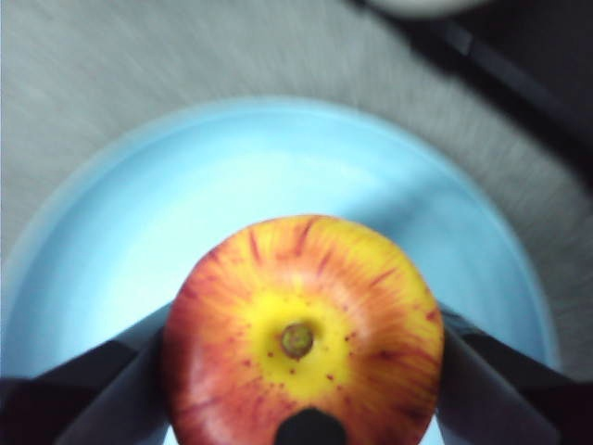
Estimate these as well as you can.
Is pixel (464, 172) in excess of 8 centimetres from the lens? Answer in JSON.
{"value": true}
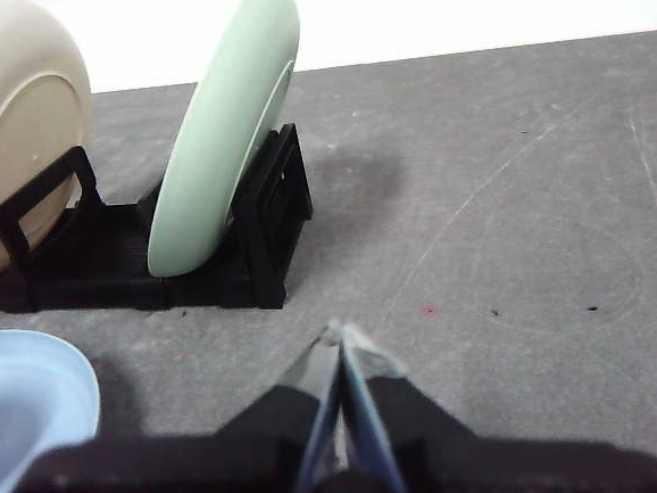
Is pixel (562, 268) in excess of 60 centimetres from the lens? Answer in JSON.
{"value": false}
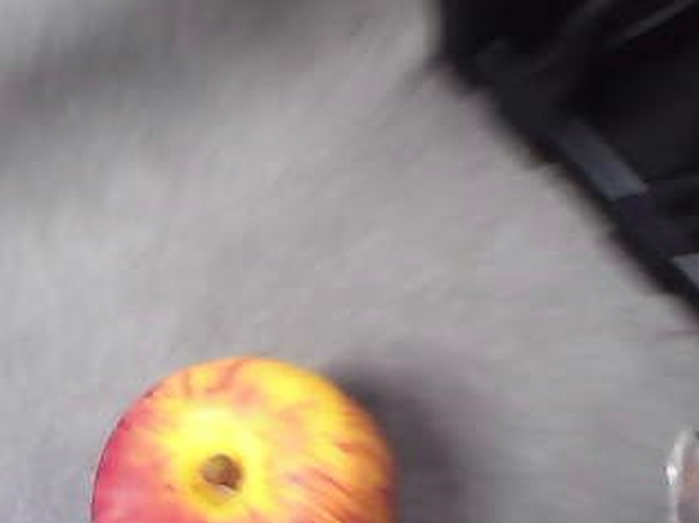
Is the apple at (243, 501) in excess of 9 centimetres from the lens? Answer in JSON.
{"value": true}
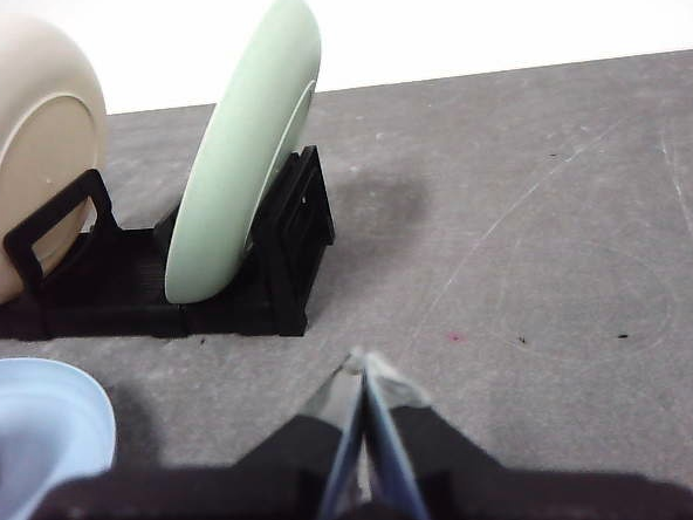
Is pixel (533, 83) in excess of 31 centimetres from the lens? Answer in JSON.
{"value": true}
